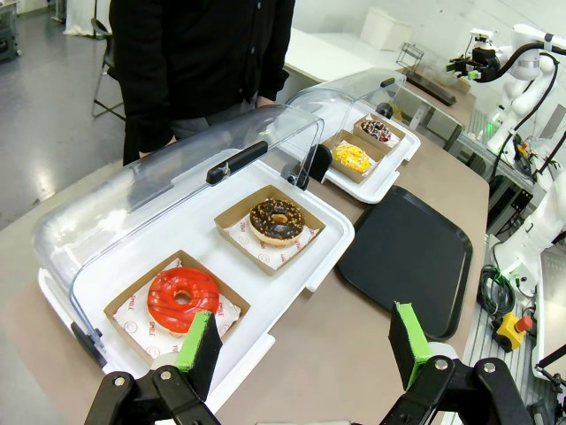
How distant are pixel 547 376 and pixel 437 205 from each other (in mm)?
538

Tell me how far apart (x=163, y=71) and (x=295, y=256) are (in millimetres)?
399

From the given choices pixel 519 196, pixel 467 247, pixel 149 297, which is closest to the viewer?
pixel 149 297

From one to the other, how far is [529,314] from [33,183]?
2.205 m

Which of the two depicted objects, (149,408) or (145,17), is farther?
(145,17)

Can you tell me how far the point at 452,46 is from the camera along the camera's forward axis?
199.8 centimetres

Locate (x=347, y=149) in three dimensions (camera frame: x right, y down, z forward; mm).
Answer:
(134, -185, 716)

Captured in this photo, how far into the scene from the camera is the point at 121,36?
0.405 meters

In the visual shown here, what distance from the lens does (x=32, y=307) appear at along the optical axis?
13.23 inches

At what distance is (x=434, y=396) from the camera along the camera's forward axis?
7.7 cm

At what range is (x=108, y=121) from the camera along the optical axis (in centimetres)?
178.7

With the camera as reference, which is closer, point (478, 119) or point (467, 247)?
point (467, 247)

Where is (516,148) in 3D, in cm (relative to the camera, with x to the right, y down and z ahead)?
(117.8, -42.0, 133.3)

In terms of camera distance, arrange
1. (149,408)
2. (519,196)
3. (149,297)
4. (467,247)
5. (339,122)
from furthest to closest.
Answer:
(519,196) > (339,122) > (467,247) > (149,297) > (149,408)

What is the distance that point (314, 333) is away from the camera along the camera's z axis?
1.456 feet

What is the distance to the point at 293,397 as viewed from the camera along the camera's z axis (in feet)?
1.219

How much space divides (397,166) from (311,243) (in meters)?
0.375

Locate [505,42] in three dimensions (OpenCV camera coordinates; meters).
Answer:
(1.663, -1.440, 1.752)

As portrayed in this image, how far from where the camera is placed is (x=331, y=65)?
1328 mm

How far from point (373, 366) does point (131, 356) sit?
33.5 centimetres

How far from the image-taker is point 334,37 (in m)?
1.839

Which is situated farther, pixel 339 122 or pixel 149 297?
pixel 339 122

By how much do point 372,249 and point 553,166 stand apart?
1.654 m
